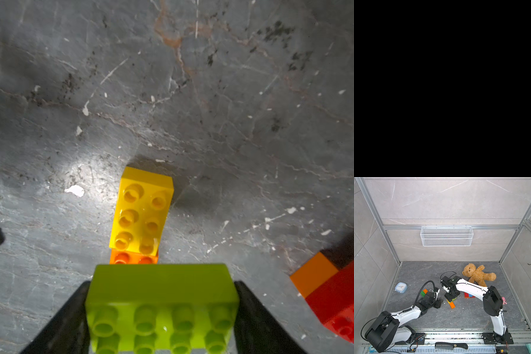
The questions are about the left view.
Prompt: By how much should the gripper move forward to bring its tips level with the yellow brick near (141, 211) (m)? Round it.
Response: 0.04 m

Prompt: Based on this wrist cam shot, is the yellow brick near (141, 211) left of where the TCP is now? Return a boolean.
Response: true

